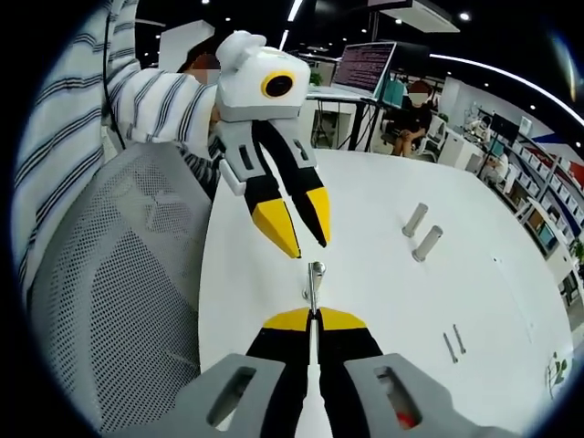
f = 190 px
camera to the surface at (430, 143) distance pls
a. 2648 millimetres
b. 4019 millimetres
a.
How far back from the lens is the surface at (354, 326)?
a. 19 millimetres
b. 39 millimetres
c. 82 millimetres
c.
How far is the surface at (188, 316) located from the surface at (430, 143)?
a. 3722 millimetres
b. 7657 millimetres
a.
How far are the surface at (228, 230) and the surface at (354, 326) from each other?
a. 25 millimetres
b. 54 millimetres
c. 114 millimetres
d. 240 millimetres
d.
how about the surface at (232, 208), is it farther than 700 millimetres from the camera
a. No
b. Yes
a.
